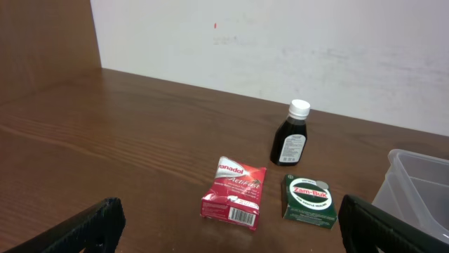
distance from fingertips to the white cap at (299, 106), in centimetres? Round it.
Approx. 27 centimeters.
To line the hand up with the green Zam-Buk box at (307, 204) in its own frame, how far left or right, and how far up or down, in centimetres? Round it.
The alignment correction needed for the green Zam-Buk box at (307, 204) in gripper coordinates is 10 centimeters right and 14 centimeters down.
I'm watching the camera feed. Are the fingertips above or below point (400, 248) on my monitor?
The fingertips appear above point (400, 248) in the photo.
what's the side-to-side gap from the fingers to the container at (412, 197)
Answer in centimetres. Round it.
Right by 18 centimeters.
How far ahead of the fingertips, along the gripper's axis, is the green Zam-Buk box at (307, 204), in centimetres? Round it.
Approx. 14 centimeters.
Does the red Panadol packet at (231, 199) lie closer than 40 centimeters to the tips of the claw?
Yes.
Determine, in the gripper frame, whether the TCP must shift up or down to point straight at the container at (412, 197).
For pointing at the container at (412, 197), the required vertical shift in gripper coordinates is down.
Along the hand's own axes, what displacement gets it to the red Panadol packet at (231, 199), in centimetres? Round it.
Right by 1 centimeter, down by 12 centimeters, forward by 13 centimeters.
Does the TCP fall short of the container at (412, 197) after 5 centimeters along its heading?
Yes.
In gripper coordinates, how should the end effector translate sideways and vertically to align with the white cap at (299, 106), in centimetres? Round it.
To center the white cap at (299, 106) on the tool axis, the gripper moves 11 centimeters right and 5 centimeters down.
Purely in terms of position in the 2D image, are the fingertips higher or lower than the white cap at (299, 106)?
The fingertips are lower in the 2D image.
